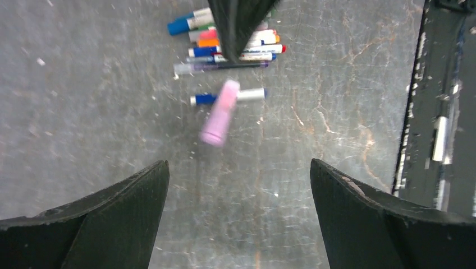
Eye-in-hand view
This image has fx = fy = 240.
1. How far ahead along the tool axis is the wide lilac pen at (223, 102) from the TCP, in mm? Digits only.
159
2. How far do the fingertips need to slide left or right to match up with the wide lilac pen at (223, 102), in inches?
left by 0.8
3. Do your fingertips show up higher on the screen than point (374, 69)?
no
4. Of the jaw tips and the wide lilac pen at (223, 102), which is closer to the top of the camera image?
the wide lilac pen at (223, 102)
